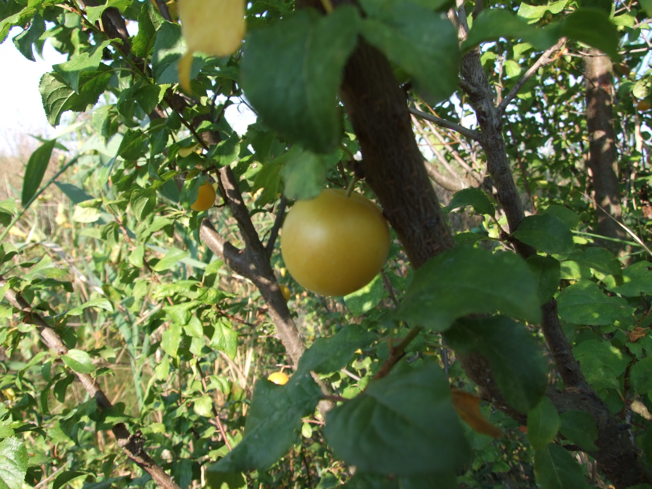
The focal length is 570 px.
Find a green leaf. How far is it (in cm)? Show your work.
Location: (469, 289)
Endpoints: (405, 295), (536, 282)
Apparent size = √((536 − 405)² + (295 − 282)²) = 132 px
Real size ≈ 4.3 cm
Distance = focal length × real size / apparent size = 570 × 4.3 / 132 = 18.6 cm
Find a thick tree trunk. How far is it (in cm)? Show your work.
Location: (603, 145)
Endpoints: (593, 47), (613, 249)
Apparent size = √((613 − 593)² + (249 − 47)²) = 203 px
Real size ≈ 26.0 cm
Distance = focal length × real size / apparent size = 570 × 26.0 / 203 = 73.0 cm
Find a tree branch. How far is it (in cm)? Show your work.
Location: (447, 124)
Endpoints: (407, 109), (482, 138)
Apparent size = √((482 − 407)² + (138 − 109)²) = 80 px
Real size ≈ 4.5 cm
Distance = focal length × real size / apparent size = 570 × 4.5 / 80 = 32.1 cm
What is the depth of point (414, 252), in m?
0.21
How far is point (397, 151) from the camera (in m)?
0.20
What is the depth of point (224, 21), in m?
0.17
